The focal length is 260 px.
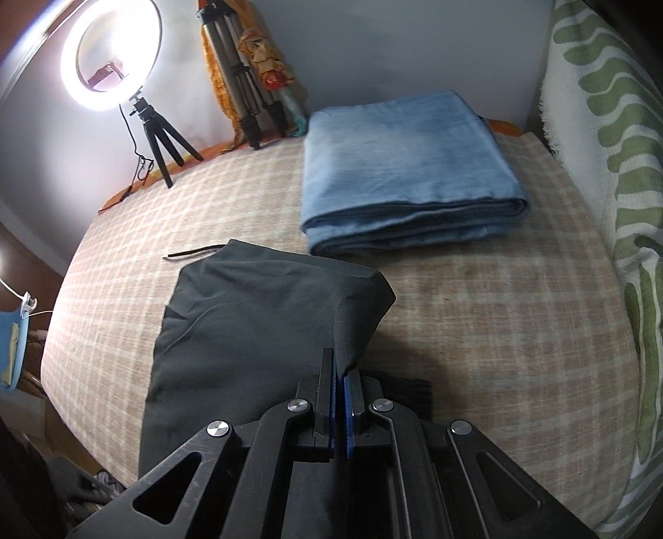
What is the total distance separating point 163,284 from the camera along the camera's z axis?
0.266 metres

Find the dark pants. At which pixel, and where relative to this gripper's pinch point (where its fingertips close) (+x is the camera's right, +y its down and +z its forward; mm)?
[265, 327], offset (-52, -5, 52)

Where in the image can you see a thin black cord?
(192, 252)

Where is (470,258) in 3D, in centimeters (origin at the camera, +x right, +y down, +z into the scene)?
(11.9, -2.2, 20.3)

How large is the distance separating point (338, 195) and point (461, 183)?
11.4cm

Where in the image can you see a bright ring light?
(110,54)

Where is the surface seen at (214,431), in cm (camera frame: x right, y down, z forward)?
(-3.6, 4.4, 6.1)

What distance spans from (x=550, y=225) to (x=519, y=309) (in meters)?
0.122

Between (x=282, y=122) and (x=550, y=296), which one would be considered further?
(x=282, y=122)

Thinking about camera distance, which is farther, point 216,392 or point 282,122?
point 282,122

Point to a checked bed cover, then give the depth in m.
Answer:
(497, 314), 0.174 m

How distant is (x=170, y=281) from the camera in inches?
10.45

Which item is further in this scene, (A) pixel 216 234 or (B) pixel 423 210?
(A) pixel 216 234

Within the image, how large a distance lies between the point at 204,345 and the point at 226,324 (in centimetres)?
2.6

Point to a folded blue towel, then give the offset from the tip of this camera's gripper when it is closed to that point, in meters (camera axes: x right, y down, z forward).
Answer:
[406,174], offset (0.067, -0.140, 0.092)

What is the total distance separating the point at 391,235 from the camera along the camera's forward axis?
21.4 cm

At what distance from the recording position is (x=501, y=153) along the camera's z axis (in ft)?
0.655

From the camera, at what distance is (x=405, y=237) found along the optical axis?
0.216 metres

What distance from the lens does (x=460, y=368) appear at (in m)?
0.164

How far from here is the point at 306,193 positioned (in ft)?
0.811

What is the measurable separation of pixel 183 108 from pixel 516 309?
0.623m

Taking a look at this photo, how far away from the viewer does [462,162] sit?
0.211 meters
